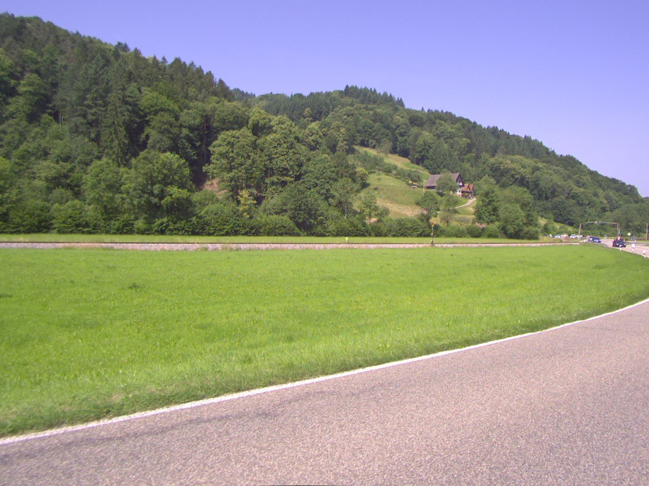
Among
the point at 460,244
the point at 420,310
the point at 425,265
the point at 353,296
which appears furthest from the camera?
the point at 460,244

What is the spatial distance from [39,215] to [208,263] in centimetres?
6298

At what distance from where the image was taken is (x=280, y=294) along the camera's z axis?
773 inches

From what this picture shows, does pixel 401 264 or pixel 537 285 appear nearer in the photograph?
pixel 537 285

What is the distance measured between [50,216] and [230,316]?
81.3 m

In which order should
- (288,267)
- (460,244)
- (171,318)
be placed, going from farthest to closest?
(460,244) → (288,267) → (171,318)

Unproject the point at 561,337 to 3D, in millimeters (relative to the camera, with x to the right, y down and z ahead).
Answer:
(4044, 1548, 7038)

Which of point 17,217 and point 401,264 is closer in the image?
point 401,264

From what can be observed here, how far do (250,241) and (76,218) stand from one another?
40449 millimetres

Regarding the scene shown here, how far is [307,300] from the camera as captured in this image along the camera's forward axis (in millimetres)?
18336

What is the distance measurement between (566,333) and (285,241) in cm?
5614

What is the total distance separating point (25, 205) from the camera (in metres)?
72.2

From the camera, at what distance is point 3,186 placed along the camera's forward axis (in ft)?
234

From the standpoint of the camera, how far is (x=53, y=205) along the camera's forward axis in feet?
250

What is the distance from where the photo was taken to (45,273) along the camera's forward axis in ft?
72.6

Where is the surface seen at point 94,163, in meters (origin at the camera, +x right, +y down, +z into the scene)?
(-45.93, -15.18, 77.40)

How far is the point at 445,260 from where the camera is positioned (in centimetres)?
3987

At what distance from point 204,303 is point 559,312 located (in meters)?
13.0

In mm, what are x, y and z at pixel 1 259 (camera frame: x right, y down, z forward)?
(-23188, 1166, 27503)

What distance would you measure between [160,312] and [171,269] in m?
12.6

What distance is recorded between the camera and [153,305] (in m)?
15.7

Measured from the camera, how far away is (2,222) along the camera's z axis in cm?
7093
